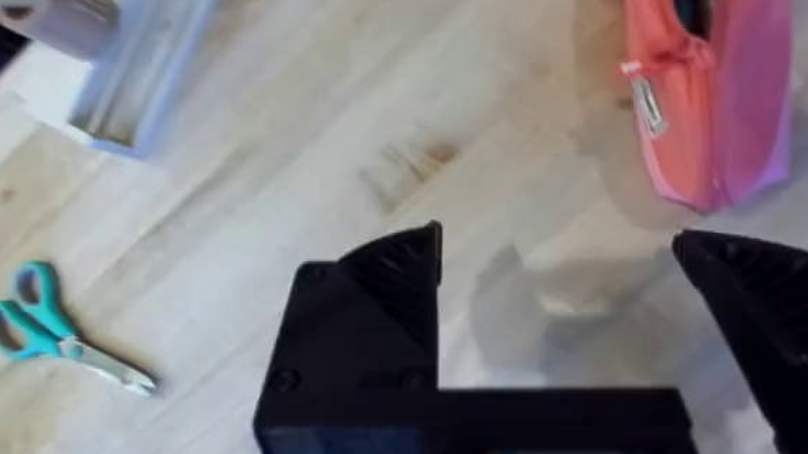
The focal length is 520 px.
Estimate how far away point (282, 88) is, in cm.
44.3
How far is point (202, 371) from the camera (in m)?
0.42
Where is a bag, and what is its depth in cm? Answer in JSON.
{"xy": [709, 54], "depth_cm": 25.5}
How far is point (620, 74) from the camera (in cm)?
36.4
